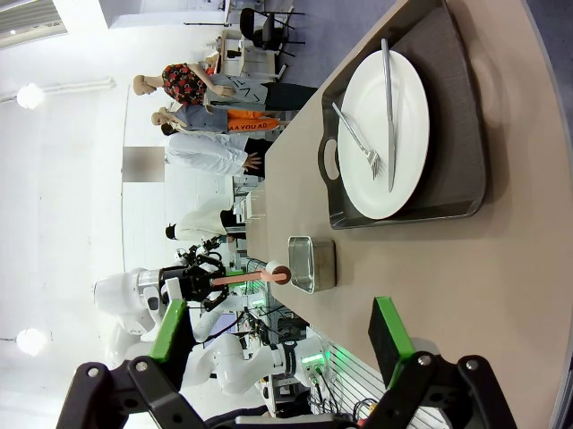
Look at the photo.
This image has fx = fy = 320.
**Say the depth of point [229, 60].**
The camera is 3.839 meters from point [229, 60].

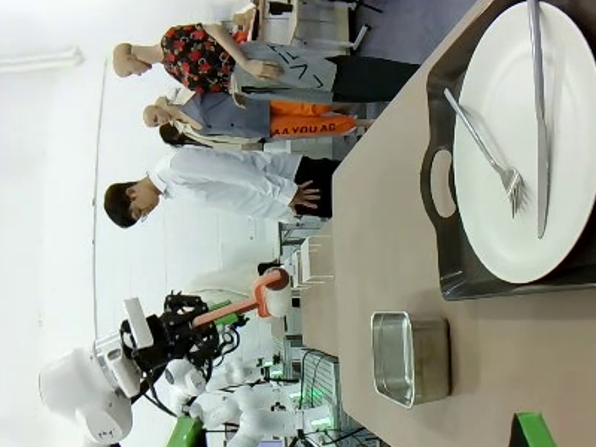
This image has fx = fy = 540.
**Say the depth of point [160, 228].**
The camera is 4.346 meters from point [160, 228].

